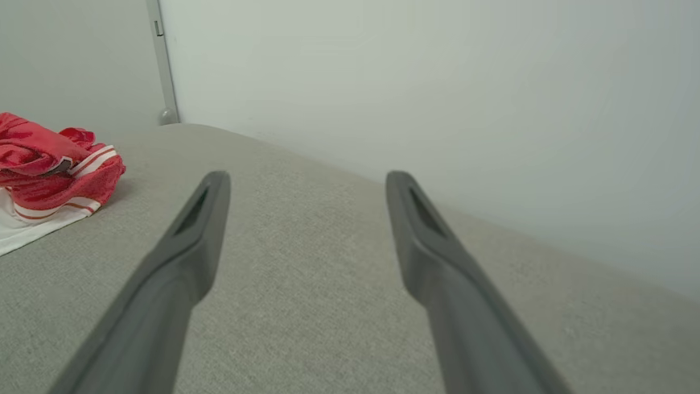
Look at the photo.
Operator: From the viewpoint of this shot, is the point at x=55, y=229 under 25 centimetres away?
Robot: no
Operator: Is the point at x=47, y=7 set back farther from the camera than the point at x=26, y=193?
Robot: yes
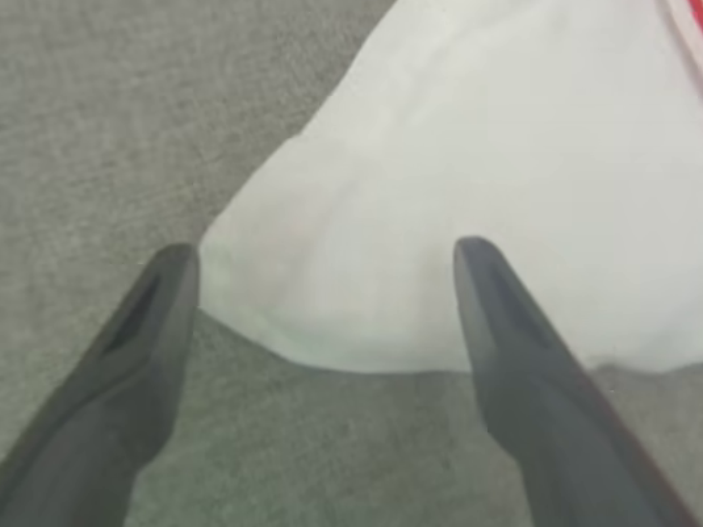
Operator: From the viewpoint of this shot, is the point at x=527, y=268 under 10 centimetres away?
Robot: no
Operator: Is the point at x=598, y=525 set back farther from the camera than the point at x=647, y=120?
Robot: no
